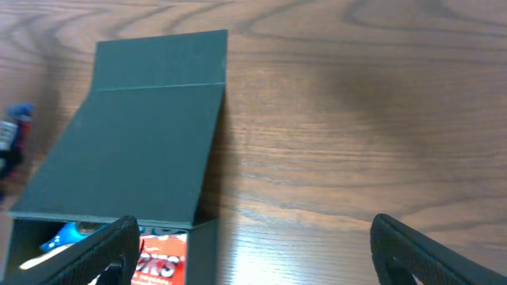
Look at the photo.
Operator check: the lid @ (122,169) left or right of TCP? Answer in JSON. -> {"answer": "left"}
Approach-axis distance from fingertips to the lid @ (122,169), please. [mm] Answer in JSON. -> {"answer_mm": 161}
